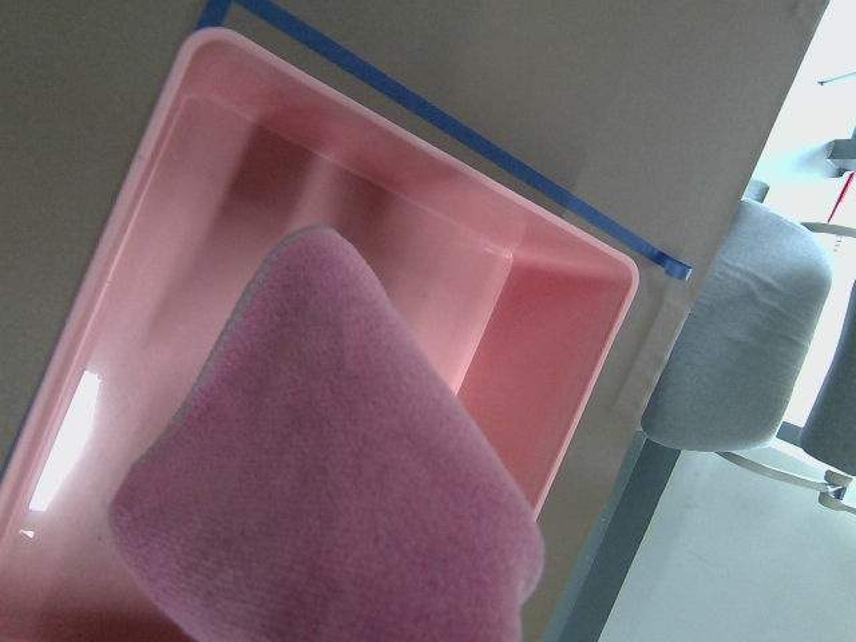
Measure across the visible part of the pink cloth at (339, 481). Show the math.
Actual size ≈ 9.0 cm
Edge pixels: (158, 604), (458, 401)
Size in the image = sqrt((458 - 158)^2 + (604 - 401)^2) = 362 px
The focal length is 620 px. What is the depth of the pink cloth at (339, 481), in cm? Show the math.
Depth = focal length * actual size / size in the image = 620 * 9.0 / 362 = 15.4 cm
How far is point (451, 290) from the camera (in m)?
0.395
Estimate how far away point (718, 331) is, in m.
1.047
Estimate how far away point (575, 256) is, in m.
0.342
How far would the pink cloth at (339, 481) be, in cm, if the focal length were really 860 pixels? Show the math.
Depth = focal length * actual size / size in the image = 860 * 9.0 / 362 = 21.4 cm
